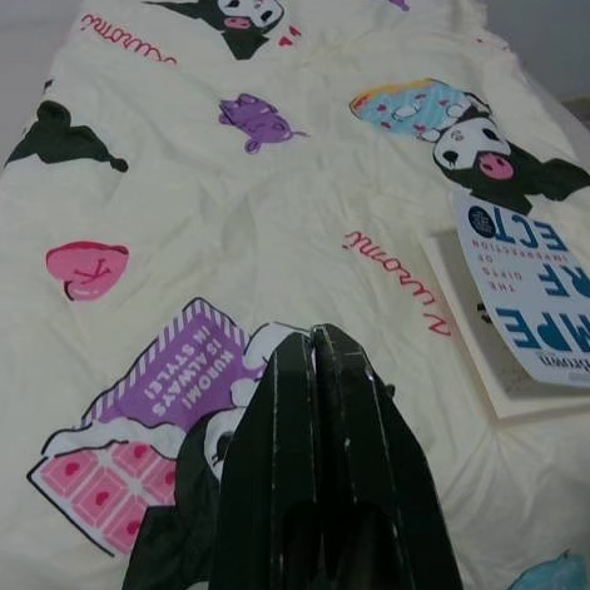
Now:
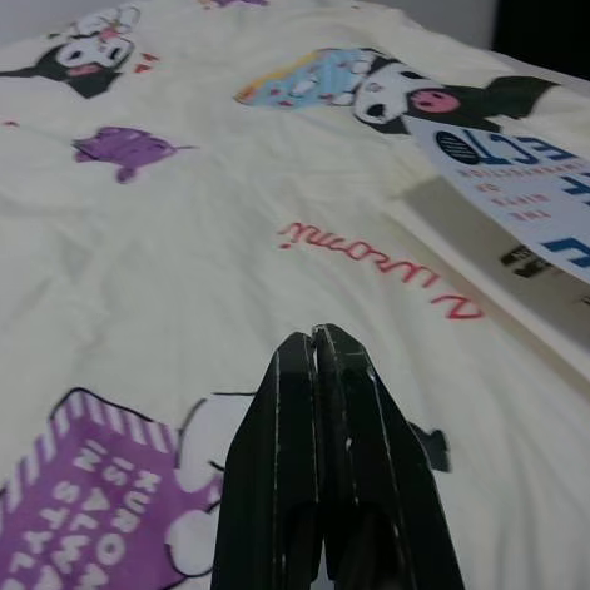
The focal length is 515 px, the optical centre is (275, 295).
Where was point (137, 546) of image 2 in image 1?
[216, 386]
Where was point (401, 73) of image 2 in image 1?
[483, 129]
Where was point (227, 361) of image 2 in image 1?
[287, 310]
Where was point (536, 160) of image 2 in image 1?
[536, 245]
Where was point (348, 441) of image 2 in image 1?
on the gripper
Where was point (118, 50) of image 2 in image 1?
[269, 13]
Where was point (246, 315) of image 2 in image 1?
[306, 285]
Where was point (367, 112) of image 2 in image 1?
[443, 154]
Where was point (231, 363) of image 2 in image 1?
[289, 313]
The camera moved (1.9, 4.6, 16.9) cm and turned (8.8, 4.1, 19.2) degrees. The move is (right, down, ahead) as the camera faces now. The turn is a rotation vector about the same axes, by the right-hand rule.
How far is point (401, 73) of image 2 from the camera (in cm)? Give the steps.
Same point in image 1: (483, 129)
Lens distortion: small
With the camera's turn undone = (483, 129) rotated by (-8.8, -4.1, -19.2) degrees = (385, 165)
Shift in y = 165 - 73 = 92 px
Pixels from centre = 165 - 295 = -130 px
Depth = (focal length * move down - pixels from centre * move ahead) / shift = (515 * 4.6 - (-130) * 16.9) / 92 = (2369 - (-2197)) / 92 = 4566 / 92 = 49.6 cm
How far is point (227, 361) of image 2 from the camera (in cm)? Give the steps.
Same point in image 1: (287, 310)
Lens distortion: small
With the camera's turn undone = (287, 310) rotated by (-8.8, -4.1, -19.2) degrees = (268, 390)
Shift in x = 268 - 227 = 41 px
Pixels from centre = 268 - 275 = -7 px
Depth = (focal length * move right - pixels from centre * move ahead) / shift = (515 * 1.9 - (-7) * 16.9) / 41 = (978.5 - (-118.3)) / 41 = 1096.8 / 41 = 26.8 cm
